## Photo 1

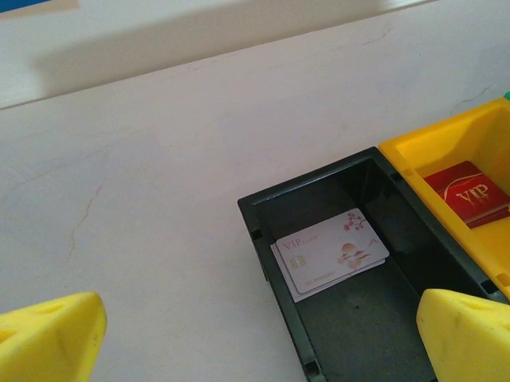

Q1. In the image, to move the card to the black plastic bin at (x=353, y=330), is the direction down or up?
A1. down

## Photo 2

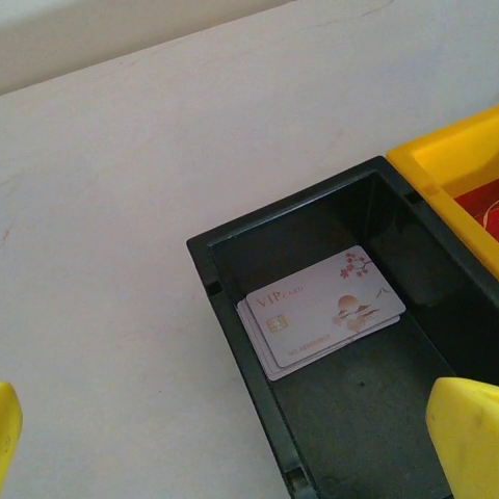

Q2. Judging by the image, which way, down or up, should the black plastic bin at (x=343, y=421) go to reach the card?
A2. up

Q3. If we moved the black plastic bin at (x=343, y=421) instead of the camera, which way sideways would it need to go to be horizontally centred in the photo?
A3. left

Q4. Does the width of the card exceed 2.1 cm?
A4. yes

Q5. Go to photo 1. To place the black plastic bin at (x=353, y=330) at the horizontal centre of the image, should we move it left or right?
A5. left

